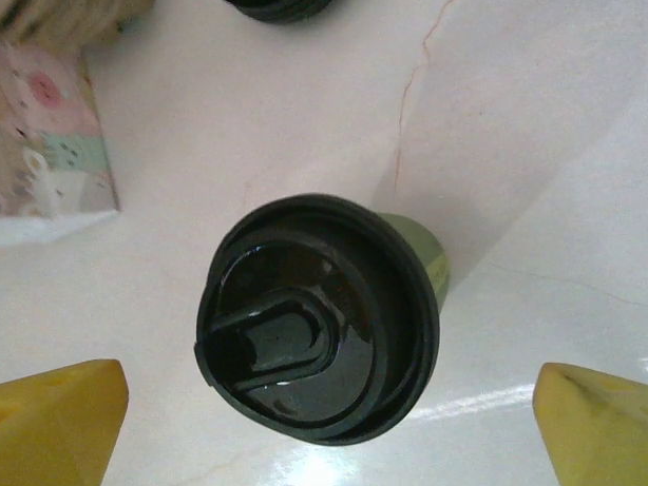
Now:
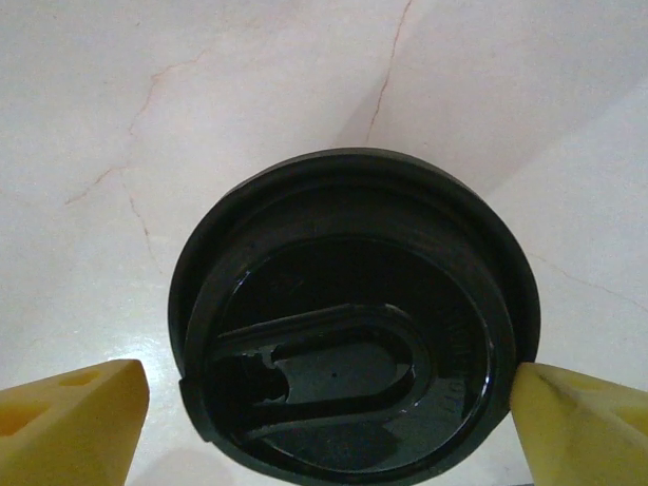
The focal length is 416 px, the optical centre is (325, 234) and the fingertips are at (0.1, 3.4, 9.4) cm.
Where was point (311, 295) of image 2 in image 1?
[261, 284]
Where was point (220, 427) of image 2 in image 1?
[216, 377]
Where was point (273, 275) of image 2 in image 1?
[238, 274]
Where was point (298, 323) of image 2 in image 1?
[255, 302]
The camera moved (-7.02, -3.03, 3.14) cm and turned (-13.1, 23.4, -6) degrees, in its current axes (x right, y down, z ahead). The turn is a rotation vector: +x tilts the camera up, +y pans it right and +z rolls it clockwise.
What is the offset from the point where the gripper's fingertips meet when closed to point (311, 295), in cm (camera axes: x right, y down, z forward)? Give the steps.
Same point in image 1: (261, 284)
Lens distortion: small
Without the rotation = (261, 284) rotated by (13.1, -23.4, 6) degrees = (62, 169)
Disparity in x = 62 - 311 = -249 px
Pixels from centre = 62 - 325 = -263 px
Depth = (focal length · move right - pixels from centre · move ahead) / disparity = (416 · (-7.02) - (-263) · 3.14) / (-249) = (-2920.32 - (-825.82)) / (-249) = -2094.5 / (-249) = 8.4 cm
Right of the camera = (x - centre x) · depth / focal length = (311 - 325) · 8.4 / 416 = -0.3 cm
Down from the camera = (y - centre y) · depth / focal length = (295 - 234) · 8.4 / 416 = 1.2 cm
From the fingertips = (right, down, depth) - fingertips = (-0.3, 1.2, 8.4) - (0.1, 3.4, 9.4) = (-0.4, -2.2, -1.0) cm
Would closing now pinch that exact spot? no
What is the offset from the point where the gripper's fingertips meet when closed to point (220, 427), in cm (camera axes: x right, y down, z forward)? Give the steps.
Same point in image 1: (216, 377)
Lens distortion: small
Without the rotation = (216, 377) rotated by (13.1, -23.4, 6) degrees = (-1, 272)
Disparity in x = -1 - 220 = -221 px
Pixels from centre = -1 - 325 = -326 px
Depth = (focal length · move right - pixels from centre · move ahead) / disparity = (416 · (-7.02) - (-326) · 3.14) / (-221) = (-2920.32 - (-1023.64)) / (-221) = -1896.68 / (-221) = 8.6 cm
Right of the camera = (x - centre x) · depth / focal length = (220 - 325) · 8.6 / 416 = -2.2 cm
Down from the camera = (y - centre y) · depth / focal length = (427 - 234) · 8.6 / 416 = 4.0 cm
From the fingertips = (right, down, depth) - fingertips = (-2.2, 4.0, 8.6) - (0.1, 3.4, 9.4) = (-2.3, 0.6, -0.8) cm
Would closing now pinch that exact spot? maybe
